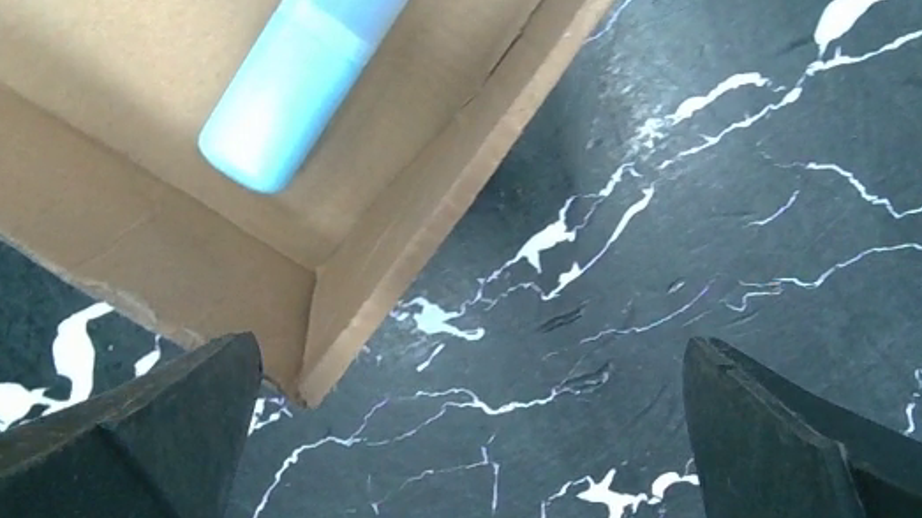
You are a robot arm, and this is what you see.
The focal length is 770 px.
Operator: Ignoring left-right and up-down, how far ahead of the fingers along the approach axis is the box @ (x=22, y=7)? Round it.
Robot: Approximately 9 centimeters
Operator: Determine if the box @ (x=22, y=7) is positioned left of the end effector. Reply YES or NO.
Robot: YES
